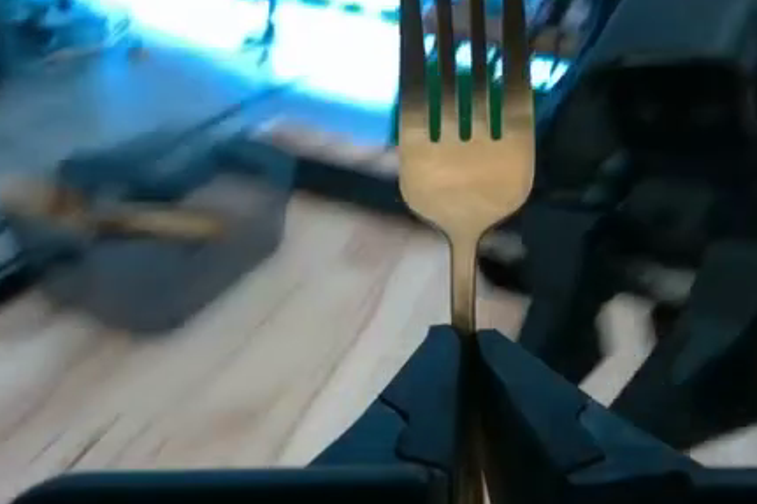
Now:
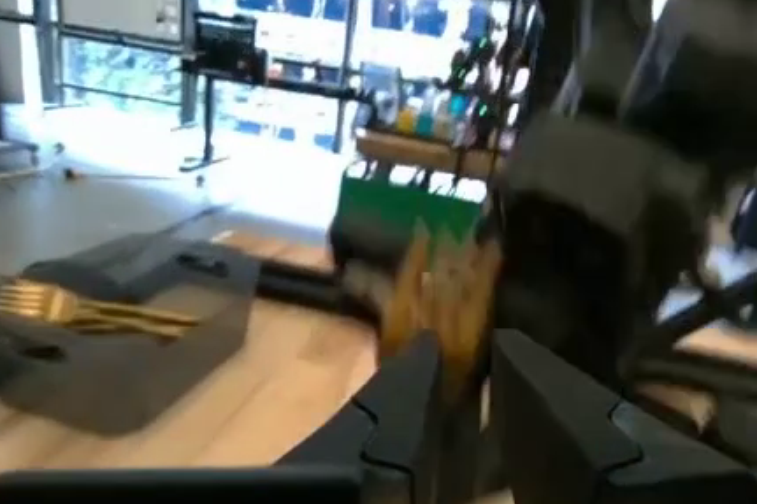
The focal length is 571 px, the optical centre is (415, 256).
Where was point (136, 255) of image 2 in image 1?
[169, 152]
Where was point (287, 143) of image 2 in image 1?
[352, 17]
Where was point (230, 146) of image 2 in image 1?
[295, 21]
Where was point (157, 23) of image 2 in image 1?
out of view
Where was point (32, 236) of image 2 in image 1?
[104, 113]
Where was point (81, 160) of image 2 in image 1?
[148, 36]
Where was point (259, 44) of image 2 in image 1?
out of view
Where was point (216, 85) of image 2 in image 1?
out of view
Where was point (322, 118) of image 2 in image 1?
out of view
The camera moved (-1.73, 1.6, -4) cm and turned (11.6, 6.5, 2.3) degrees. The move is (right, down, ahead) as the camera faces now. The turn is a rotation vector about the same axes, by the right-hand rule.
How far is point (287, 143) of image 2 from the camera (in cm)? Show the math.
In image 1: (352, 17)
Lens distortion: small
With the camera's turn undone = (352, 17) rotated by (-11.6, -6.5, -2.3) degrees = (284, 145)
Shift in x = 284 - 287 = -3 px, too small to triangulate
Estimated depth: about 403.2 cm
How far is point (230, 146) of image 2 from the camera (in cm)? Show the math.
In image 1: (295, 21)
Lens distortion: small
With the camera's turn undone = (295, 21) rotated by (-11.6, -6.5, -2.3) degrees = (228, 148)
Shift in x = 228 - 230 = -2 px, too small to triangulate
Estimated depth: about 408.4 cm
